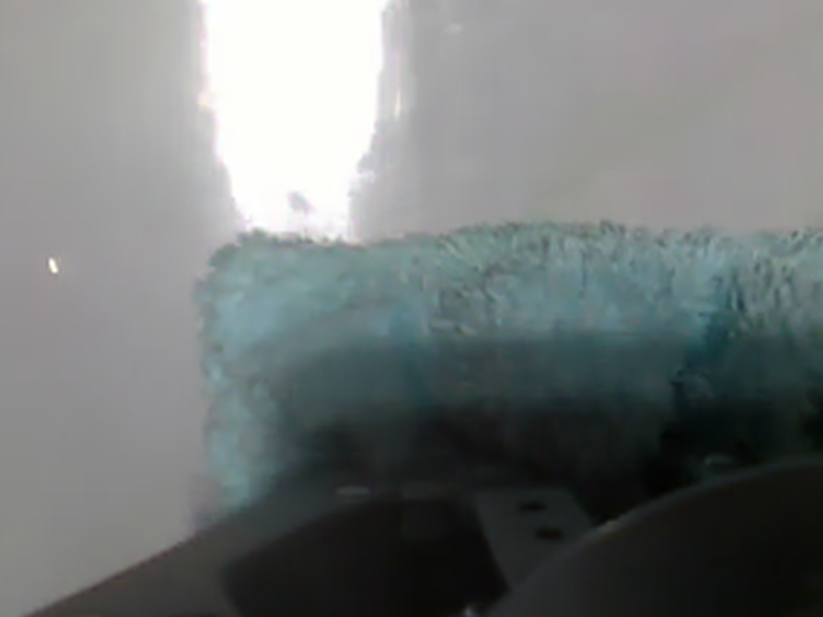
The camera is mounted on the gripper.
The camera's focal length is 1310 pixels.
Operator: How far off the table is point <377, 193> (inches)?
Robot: 0.0
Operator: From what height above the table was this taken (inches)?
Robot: 11.7
